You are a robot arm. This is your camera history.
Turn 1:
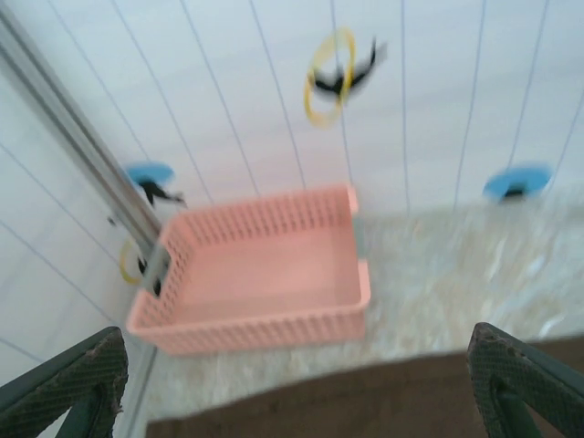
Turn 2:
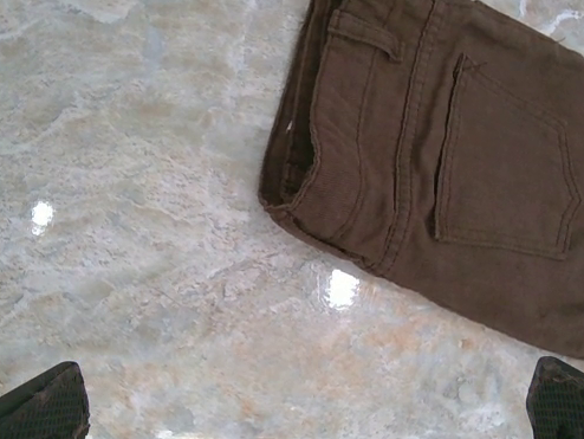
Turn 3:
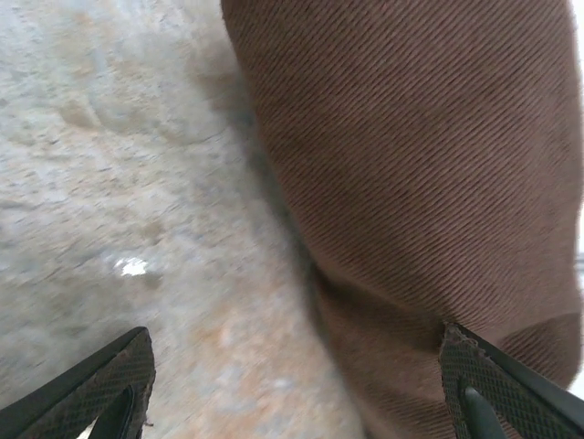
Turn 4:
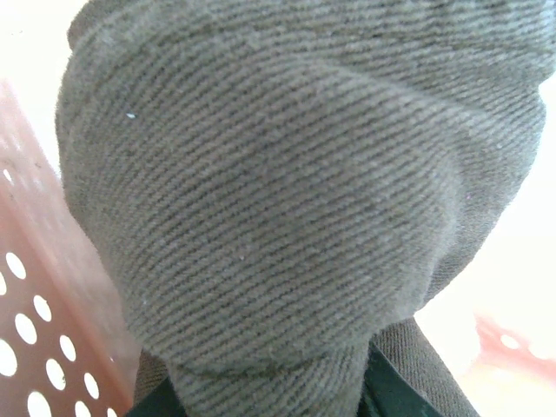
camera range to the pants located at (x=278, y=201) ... 53 mm.
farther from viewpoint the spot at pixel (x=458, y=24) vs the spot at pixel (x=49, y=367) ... The spot at pixel (x=49, y=367).
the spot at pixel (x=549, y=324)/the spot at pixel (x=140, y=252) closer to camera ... The spot at pixel (x=140, y=252).
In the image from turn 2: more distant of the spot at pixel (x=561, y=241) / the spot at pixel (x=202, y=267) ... The spot at pixel (x=561, y=241).
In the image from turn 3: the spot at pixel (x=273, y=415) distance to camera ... 136 mm.
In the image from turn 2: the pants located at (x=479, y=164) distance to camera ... 304 mm.
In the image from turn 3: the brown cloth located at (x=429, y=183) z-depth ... 86 mm.
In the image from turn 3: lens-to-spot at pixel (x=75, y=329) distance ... 86 mm.
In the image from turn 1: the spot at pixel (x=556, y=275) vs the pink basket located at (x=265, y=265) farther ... The pink basket located at (x=265, y=265).
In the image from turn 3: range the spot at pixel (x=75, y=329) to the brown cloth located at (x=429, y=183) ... 93 mm.
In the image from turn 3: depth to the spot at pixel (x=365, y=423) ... 178 mm.
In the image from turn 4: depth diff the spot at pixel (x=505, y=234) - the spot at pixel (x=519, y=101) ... 176 mm.
